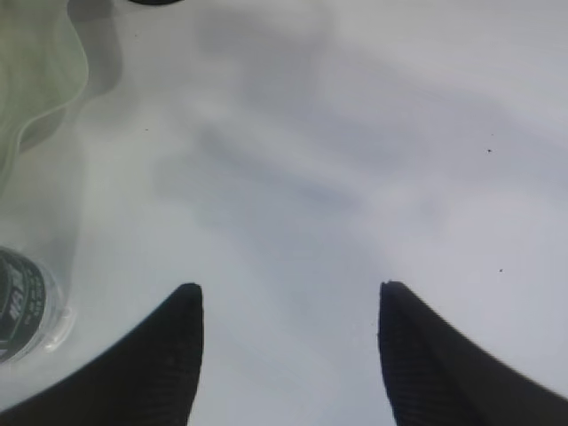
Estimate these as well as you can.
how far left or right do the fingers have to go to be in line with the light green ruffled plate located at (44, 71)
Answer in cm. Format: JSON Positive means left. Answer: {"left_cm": 15.6}
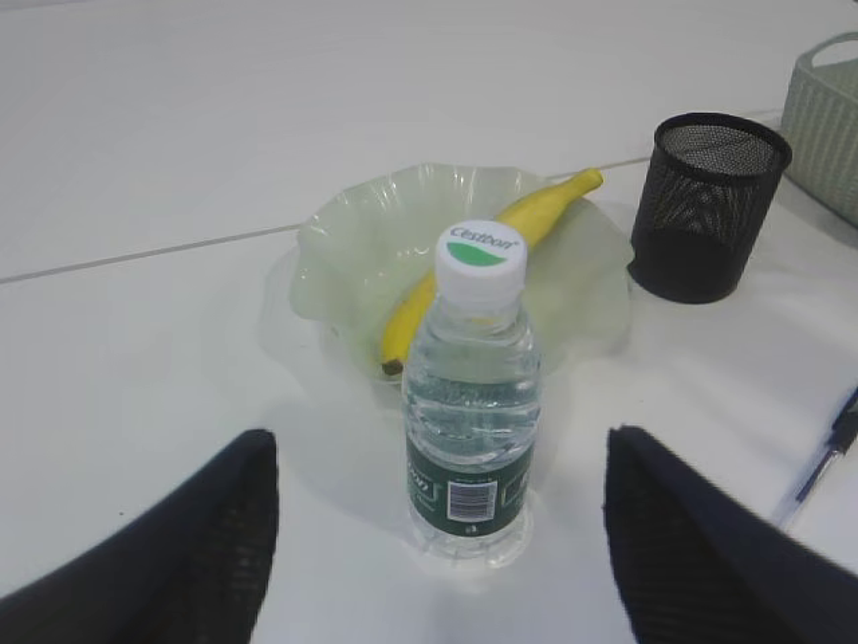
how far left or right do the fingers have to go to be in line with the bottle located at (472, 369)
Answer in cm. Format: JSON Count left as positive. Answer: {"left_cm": -1.3}
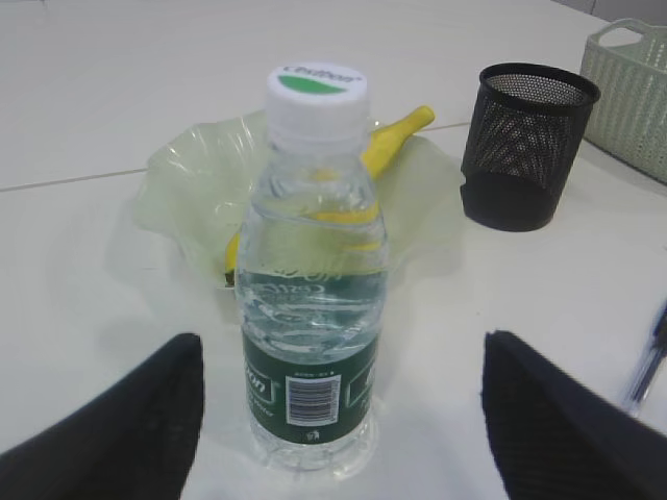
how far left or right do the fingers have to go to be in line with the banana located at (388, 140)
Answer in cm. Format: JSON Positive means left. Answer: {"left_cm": -3.6}
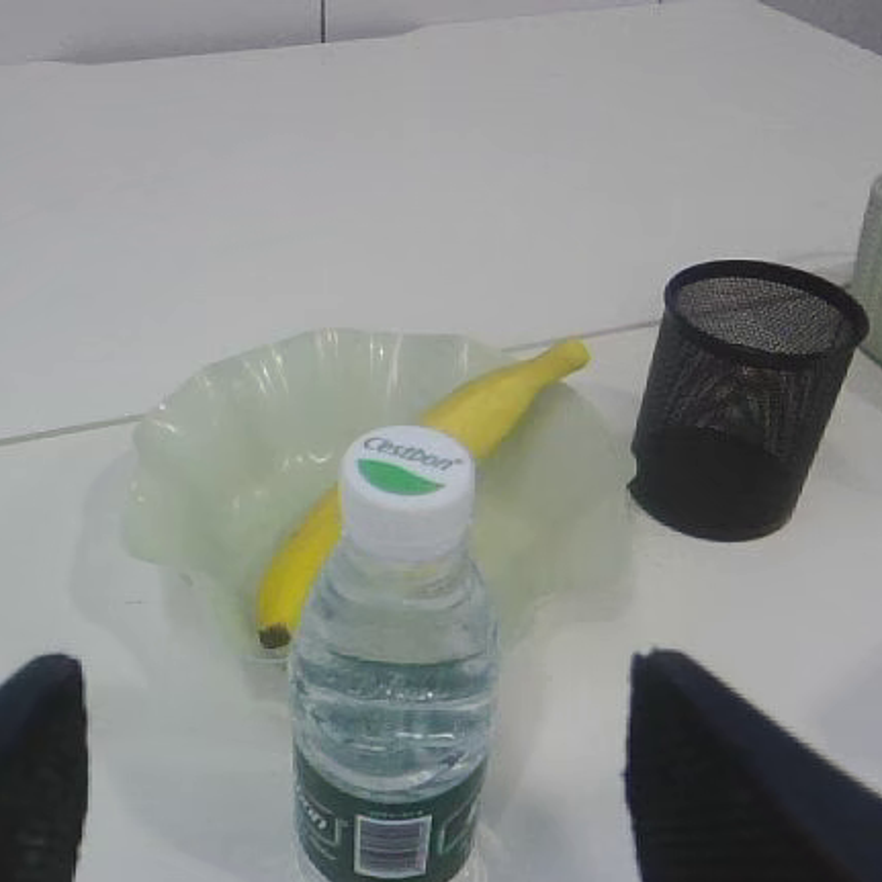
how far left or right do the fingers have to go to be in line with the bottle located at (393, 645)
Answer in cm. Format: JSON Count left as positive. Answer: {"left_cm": -1.1}
